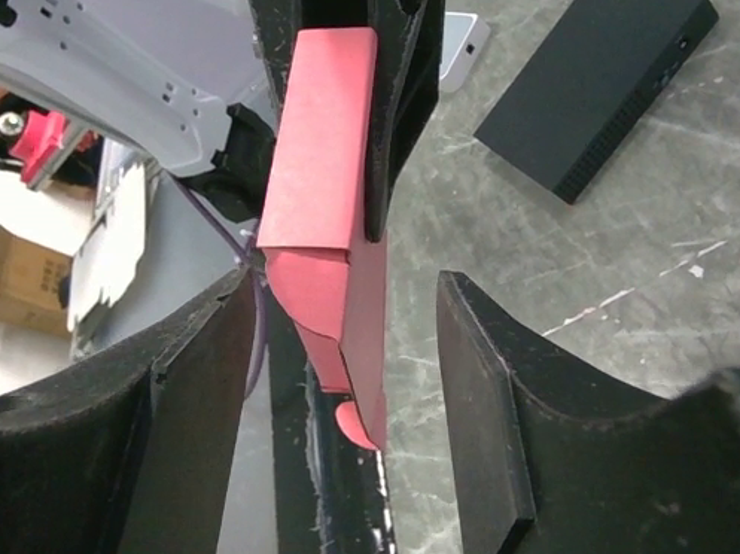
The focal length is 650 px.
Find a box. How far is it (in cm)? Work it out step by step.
Location: (15, 271)
Endpoints: (10, 323), (32, 242)
Span in pixels = √((32 - 10)² + (323 - 242)²) = 84 px
True span ≈ 34.5 cm
Depth = focal length · true span / span in pixels = 650 · 34.5 / 84 = 267.0 cm
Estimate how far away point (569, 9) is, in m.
0.49
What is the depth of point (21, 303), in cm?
259.9
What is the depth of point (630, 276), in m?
0.40
